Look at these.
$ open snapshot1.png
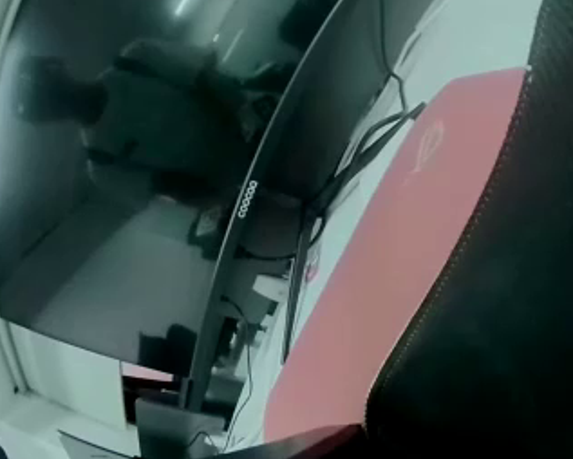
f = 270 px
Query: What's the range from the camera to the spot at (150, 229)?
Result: 0.329 m
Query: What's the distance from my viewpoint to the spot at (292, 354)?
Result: 0.311 m
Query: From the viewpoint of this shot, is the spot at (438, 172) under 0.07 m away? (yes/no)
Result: No
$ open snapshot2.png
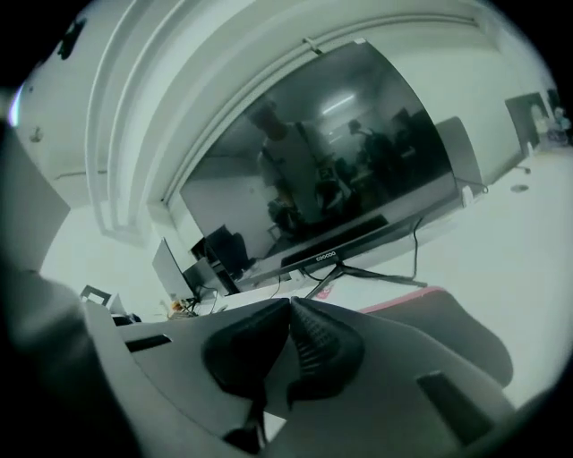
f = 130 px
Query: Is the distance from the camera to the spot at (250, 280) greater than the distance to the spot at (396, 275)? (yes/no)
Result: Yes
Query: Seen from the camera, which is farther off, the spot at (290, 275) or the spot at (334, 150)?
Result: The spot at (290, 275)
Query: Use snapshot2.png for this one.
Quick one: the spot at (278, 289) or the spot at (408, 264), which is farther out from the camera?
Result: The spot at (278, 289)
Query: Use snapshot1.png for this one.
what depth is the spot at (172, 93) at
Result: 0.281 m
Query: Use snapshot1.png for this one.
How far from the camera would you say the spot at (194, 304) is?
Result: 0.365 m
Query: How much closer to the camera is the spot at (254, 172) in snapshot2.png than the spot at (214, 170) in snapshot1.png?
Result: 0.042 m
